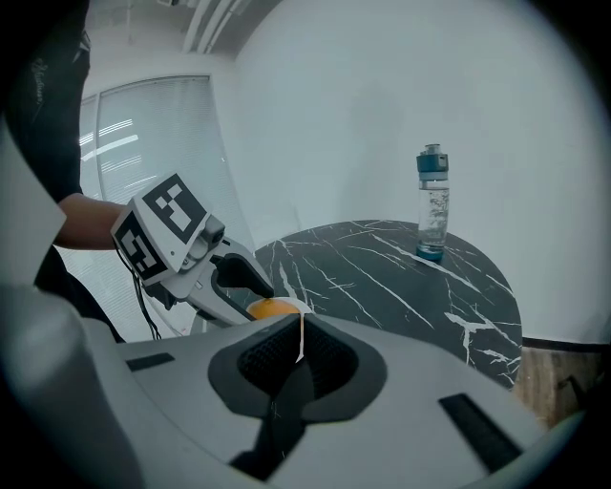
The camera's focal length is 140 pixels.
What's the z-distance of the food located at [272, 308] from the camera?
~19.2 cm

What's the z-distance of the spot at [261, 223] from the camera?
~138.8 cm

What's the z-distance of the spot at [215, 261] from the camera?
~16.2 cm

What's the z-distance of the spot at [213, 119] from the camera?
~100.9 cm

